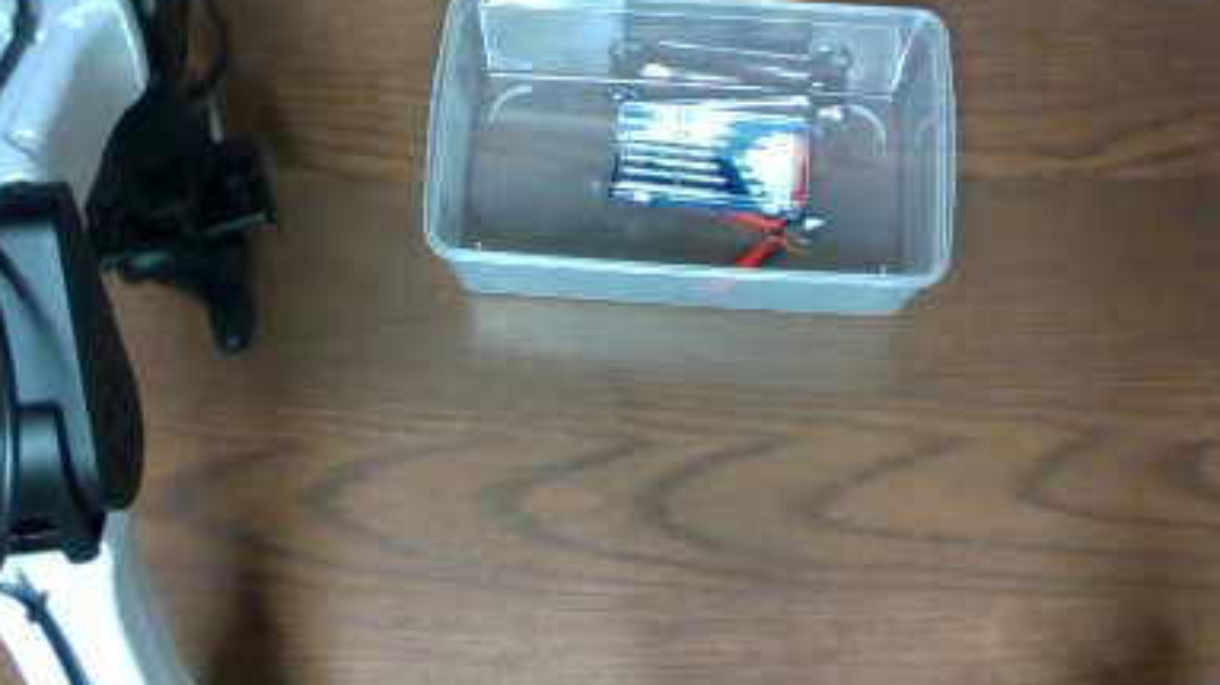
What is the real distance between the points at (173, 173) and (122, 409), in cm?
25.1
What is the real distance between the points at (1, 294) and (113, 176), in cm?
28.5
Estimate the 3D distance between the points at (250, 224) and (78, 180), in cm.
23.3
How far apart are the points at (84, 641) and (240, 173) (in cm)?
32.9
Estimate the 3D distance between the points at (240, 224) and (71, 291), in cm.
31.5
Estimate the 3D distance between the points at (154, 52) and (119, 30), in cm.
4.7
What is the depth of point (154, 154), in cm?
75.8
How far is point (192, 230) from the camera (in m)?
0.815
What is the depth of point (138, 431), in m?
0.570
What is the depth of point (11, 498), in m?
0.519
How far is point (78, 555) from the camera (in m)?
0.540
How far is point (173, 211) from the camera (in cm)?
79.7
